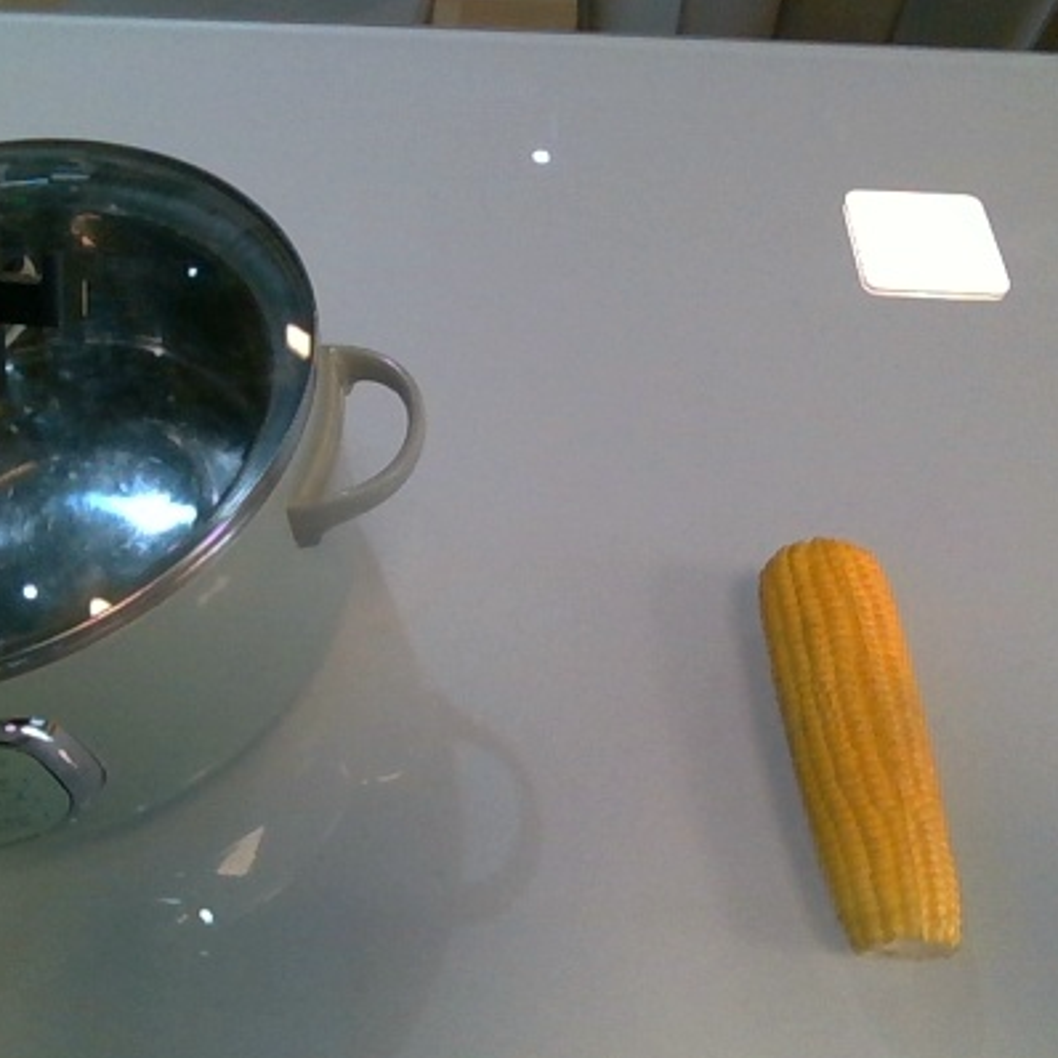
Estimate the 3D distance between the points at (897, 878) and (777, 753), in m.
0.07
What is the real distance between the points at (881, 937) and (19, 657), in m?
0.29
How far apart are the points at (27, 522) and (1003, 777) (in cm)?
41.0
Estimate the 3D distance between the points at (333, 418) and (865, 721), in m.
0.22
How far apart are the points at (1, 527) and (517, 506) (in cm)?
21.9
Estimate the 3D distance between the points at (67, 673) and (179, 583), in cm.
3.9
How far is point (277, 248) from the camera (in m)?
0.39
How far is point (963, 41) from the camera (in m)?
0.96
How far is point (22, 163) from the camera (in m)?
0.75
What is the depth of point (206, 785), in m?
0.39
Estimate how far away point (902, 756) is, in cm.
36.9
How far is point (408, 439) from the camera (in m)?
0.35
